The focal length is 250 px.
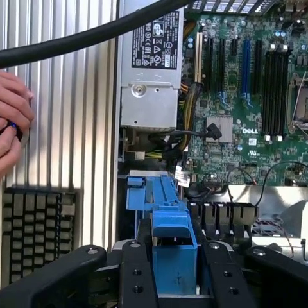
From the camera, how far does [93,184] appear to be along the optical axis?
17.69 inches

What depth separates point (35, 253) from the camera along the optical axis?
16.73 inches

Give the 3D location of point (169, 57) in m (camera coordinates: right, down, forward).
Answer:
(0.017, -0.107, 0.280)

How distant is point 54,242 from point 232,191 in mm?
321

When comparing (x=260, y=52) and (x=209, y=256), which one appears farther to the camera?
(x=260, y=52)

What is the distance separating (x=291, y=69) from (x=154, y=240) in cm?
43.4

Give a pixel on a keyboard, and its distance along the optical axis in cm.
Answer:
(37, 232), 42.3 cm

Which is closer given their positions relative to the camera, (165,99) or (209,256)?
(209,256)

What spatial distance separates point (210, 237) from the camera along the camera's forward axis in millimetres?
357

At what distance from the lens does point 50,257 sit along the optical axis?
1.385 feet

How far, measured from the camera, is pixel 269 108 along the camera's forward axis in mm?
431

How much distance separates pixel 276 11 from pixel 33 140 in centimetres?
47.5

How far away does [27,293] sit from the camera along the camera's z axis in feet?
0.247

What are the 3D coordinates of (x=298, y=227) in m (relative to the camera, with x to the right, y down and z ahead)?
(0.210, 0.107, 0.366)

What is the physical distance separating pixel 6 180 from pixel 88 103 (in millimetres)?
204

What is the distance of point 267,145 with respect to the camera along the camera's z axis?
1.440ft

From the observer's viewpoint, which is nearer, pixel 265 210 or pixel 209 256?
pixel 209 256

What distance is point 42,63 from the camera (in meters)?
0.441

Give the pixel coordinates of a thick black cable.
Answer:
[59,43]

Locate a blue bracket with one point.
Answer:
(151, 191)
